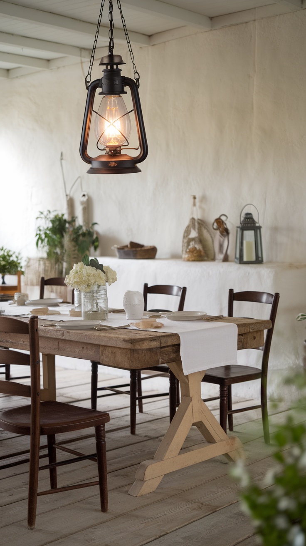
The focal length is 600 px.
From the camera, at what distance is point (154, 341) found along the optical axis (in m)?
2.58

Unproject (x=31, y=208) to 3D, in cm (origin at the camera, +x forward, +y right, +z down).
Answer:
(686, -139, -73)

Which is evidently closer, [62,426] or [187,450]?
[62,426]

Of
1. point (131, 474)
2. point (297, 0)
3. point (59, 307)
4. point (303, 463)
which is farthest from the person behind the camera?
point (297, 0)

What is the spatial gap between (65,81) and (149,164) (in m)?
1.48

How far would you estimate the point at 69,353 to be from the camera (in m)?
2.80

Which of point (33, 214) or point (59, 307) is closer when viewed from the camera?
point (59, 307)

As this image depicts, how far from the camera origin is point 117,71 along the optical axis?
2.93 metres

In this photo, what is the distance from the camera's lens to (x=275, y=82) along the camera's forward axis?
4.70 meters

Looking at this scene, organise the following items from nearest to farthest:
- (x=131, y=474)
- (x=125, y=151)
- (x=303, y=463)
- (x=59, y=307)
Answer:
(x=303, y=463)
(x=131, y=474)
(x=59, y=307)
(x=125, y=151)

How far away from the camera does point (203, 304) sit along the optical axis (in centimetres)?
482

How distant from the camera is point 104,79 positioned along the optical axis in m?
2.91

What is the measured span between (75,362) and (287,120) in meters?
2.88

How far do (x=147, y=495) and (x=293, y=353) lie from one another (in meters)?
1.97

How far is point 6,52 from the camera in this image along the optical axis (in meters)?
6.19

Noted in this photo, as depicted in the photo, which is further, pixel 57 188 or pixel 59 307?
pixel 57 188

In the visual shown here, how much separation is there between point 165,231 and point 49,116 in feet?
6.64

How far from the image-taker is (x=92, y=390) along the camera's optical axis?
12.6 ft

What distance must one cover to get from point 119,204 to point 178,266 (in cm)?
130

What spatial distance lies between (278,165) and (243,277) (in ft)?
3.10

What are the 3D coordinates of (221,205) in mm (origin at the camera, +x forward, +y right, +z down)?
(5148, 586, -579)

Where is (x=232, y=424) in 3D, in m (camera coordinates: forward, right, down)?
(3.77, 0.50, 0.95)

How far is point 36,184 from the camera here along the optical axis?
6.79 m
